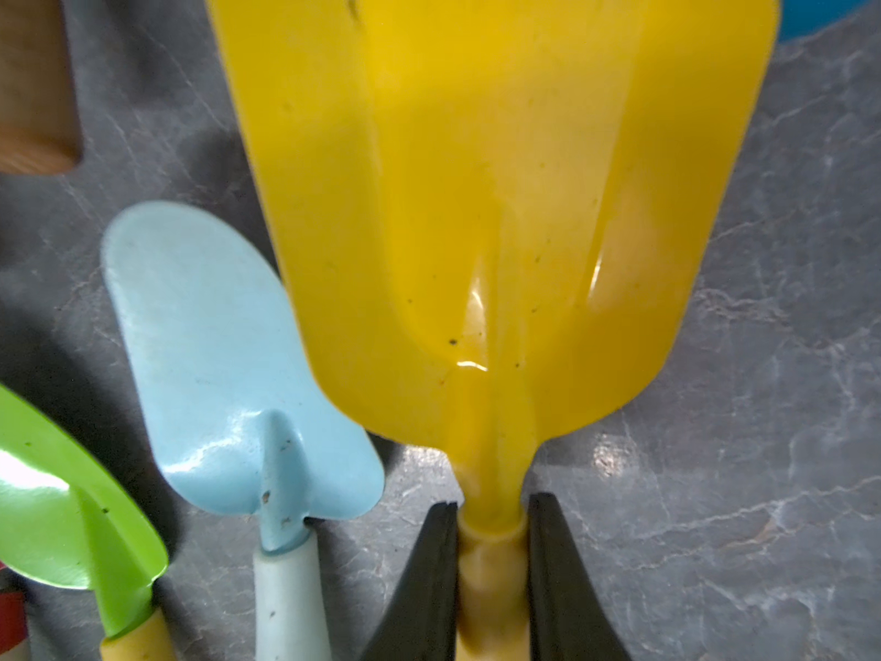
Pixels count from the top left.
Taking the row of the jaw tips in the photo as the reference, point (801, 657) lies below it.
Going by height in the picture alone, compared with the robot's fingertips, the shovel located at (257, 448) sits higher.
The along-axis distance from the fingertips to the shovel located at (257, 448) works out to 0.025 m.
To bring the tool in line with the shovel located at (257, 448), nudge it left.
